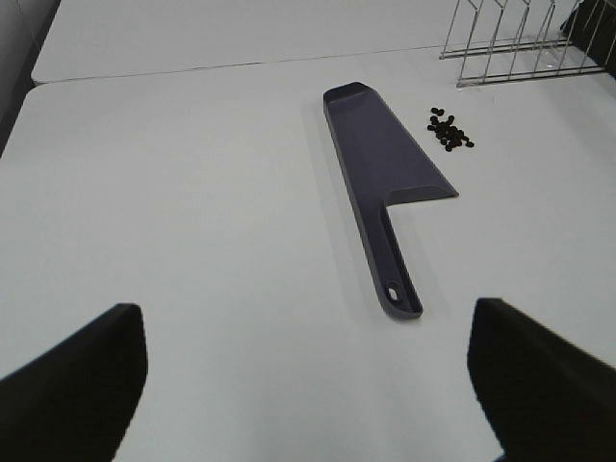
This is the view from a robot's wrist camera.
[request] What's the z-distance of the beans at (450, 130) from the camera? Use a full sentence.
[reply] The beans at (450, 130) appears at a camera distance of 56.3 cm.
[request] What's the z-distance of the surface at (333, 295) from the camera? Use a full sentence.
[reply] The surface at (333, 295) appears at a camera distance of 41.2 cm.
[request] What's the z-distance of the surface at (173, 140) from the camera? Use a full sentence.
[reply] The surface at (173, 140) appears at a camera distance of 55.2 cm.
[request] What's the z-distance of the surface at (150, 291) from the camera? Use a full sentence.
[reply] The surface at (150, 291) appears at a camera distance of 41.6 cm.
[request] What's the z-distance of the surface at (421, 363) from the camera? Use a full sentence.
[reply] The surface at (421, 363) appears at a camera distance of 37.0 cm.
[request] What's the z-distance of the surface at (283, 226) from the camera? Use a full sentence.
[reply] The surface at (283, 226) appears at a camera distance of 46.4 cm.
